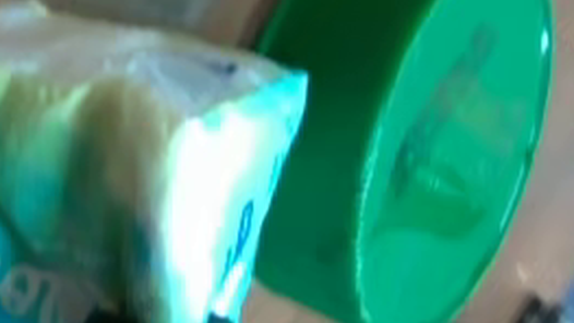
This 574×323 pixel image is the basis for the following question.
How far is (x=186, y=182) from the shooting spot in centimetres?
7.4

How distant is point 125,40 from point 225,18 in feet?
0.067

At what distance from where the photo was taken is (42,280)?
8.8 cm

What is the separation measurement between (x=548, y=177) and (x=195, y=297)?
42.6 centimetres

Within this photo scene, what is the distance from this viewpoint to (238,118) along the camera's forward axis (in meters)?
0.078

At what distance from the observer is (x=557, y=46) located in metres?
0.416

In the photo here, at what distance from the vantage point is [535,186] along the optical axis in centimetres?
45.6

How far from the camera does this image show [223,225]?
0.082 meters

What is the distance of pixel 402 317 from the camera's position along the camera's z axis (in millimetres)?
114

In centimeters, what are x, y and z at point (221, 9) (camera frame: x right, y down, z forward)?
(-1.0, -2.3, 10.7)

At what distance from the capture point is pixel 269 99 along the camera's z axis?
8.2 cm

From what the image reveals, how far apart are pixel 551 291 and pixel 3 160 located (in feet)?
1.727

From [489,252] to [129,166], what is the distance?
81mm

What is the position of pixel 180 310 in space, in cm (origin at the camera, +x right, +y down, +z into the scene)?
(-1.2, 1.6, 7.8)

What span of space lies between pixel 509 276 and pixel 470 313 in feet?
0.166

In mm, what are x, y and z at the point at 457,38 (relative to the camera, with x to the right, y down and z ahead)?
(24, -18, 106)

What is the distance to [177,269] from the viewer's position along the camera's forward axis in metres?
0.077
